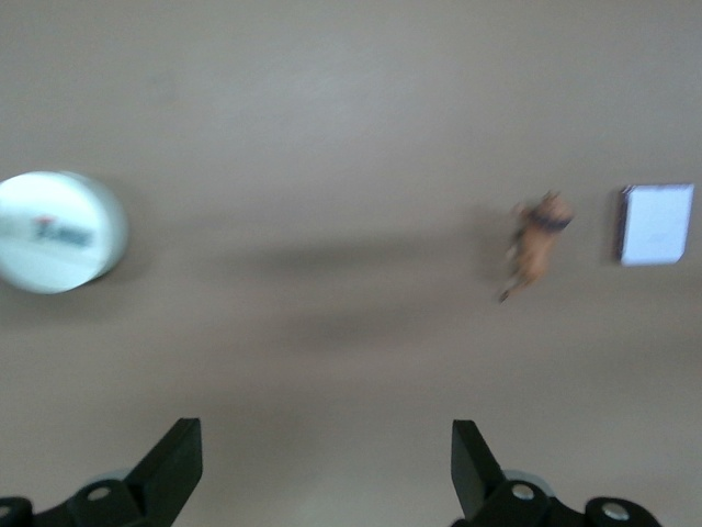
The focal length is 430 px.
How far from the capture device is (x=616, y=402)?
1.803 ft

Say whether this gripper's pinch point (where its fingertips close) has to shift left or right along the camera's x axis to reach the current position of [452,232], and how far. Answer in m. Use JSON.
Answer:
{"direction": "right", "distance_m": 0.121}

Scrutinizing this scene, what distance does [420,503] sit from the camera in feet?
1.86

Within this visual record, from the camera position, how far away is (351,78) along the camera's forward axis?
1.428ft

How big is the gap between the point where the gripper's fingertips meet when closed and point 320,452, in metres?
0.41

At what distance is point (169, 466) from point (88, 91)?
0.43 meters

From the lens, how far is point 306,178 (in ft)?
1.50

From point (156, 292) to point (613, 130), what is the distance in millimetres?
540

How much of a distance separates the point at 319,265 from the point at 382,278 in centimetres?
7.3

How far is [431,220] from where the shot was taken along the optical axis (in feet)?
1.56

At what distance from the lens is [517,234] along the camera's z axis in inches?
19.17

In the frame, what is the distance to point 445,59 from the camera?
437mm

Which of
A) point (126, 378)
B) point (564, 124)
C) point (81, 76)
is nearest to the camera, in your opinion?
point (81, 76)

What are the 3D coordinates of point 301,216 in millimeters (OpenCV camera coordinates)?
(-58, -56, 466)

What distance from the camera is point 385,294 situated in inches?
19.41

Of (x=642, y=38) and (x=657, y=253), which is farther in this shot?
(x=657, y=253)

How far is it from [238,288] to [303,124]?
0.631 ft

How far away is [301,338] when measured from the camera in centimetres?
49.9

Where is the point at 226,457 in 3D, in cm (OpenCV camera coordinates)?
(-16.0, 23.7, 53.0)

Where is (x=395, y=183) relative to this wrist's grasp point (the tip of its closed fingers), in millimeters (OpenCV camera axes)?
(55, -154, 300)

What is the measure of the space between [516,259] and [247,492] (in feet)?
1.46

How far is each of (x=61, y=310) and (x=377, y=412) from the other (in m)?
0.39

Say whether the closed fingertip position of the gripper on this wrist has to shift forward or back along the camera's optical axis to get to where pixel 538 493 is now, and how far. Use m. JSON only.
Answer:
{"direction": "back", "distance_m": 0.061}

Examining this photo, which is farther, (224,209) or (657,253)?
(657,253)

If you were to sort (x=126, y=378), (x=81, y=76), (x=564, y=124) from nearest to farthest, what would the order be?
(x=81, y=76) < (x=564, y=124) < (x=126, y=378)

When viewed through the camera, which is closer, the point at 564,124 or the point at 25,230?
the point at 25,230

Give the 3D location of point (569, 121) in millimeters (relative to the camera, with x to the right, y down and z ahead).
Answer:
(235, -160, 460)
